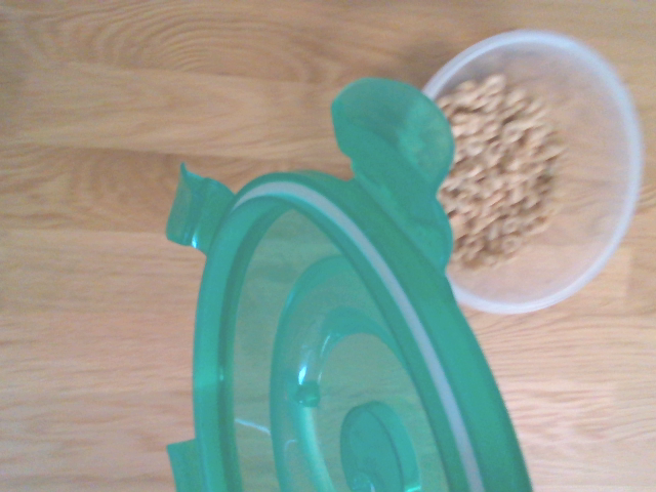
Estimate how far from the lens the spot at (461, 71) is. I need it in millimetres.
Approx. 402 mm
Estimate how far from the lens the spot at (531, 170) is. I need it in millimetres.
Approx. 440 mm
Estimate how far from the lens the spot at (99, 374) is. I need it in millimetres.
Approx. 415 mm
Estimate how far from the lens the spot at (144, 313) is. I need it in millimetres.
Approx. 418 mm
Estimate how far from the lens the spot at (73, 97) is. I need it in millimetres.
Approx. 404 mm
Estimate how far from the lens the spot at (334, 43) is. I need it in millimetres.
Approx. 429 mm
